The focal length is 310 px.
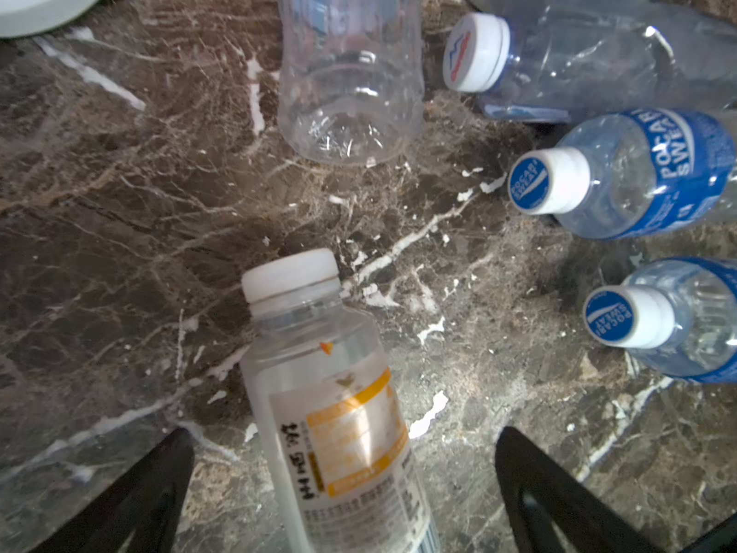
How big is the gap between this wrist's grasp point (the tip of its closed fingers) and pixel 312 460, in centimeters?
1.2

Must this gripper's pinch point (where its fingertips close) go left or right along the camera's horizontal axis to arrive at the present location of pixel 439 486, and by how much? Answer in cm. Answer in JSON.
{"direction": "right", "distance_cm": 4.7}

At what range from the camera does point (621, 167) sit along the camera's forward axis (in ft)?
0.514

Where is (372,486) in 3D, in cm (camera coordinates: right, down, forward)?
(0.1, 6.4, 10.4)

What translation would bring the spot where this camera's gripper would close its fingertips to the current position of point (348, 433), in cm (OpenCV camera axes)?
(0.3, -0.1, 0.7)

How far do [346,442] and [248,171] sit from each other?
0.126 m

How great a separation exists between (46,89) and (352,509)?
210mm

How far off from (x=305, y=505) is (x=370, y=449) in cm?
2.6

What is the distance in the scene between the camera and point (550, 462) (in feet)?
0.271

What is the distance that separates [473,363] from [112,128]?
0.723 feet

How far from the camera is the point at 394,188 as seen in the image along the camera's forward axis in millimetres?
178

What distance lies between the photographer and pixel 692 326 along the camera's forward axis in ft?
0.556

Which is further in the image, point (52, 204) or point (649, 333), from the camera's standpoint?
point (649, 333)

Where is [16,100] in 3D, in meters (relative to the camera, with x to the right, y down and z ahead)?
(-0.160, -0.074, 0.124)

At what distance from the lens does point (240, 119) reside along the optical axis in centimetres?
15.4

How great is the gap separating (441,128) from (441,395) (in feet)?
0.477

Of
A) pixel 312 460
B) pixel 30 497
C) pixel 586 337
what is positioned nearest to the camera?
pixel 312 460

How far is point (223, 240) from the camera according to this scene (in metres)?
0.149

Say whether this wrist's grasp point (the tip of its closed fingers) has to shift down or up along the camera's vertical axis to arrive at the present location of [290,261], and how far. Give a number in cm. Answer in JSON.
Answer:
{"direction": "up", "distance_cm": 5.3}

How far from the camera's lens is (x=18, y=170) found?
4.86 inches

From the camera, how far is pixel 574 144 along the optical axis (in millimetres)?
174

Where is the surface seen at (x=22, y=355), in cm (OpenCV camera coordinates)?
(-15.0, 3.2, 12.2)

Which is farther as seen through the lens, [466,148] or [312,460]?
[466,148]

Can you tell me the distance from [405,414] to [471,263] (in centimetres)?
8.9

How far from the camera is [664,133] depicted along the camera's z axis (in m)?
0.153

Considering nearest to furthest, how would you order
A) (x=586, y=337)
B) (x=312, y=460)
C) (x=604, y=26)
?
(x=312, y=460), (x=604, y=26), (x=586, y=337)
